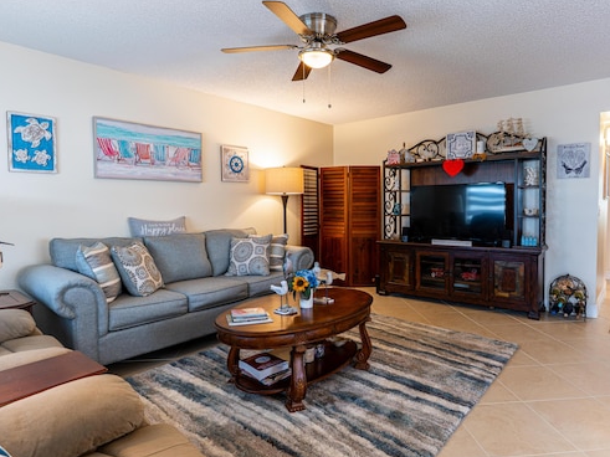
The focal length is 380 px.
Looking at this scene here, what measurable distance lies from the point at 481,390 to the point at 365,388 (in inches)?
29.7

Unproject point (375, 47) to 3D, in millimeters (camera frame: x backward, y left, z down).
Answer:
(-2975, -573, -1447)

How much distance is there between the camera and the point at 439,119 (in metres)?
4.87

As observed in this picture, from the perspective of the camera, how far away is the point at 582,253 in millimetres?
3894

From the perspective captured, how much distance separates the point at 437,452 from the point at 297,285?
1.21m

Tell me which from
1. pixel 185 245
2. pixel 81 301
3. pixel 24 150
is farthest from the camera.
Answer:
pixel 185 245

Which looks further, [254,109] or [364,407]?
[254,109]

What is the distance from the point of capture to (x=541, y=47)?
114 inches

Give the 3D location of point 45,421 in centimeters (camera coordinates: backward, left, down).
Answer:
(-108, 68, 51)

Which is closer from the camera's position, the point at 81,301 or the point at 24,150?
the point at 81,301

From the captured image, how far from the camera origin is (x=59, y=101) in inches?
132

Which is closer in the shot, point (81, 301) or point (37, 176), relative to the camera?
point (81, 301)

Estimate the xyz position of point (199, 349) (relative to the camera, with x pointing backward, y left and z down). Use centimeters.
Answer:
(-334, 88, 103)

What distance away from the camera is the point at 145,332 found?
300 cm

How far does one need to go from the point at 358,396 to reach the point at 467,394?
2.31 ft

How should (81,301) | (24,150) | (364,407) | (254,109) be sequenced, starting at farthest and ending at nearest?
1. (254,109)
2. (24,150)
3. (81,301)
4. (364,407)

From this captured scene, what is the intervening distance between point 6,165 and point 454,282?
4.36 meters

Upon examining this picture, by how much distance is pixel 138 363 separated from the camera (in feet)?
10.3

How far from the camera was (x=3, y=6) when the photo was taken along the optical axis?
251cm

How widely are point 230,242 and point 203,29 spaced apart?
2115 millimetres

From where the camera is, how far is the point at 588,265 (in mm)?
3858

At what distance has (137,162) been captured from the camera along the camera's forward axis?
12.5ft

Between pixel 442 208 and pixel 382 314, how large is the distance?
1535 millimetres
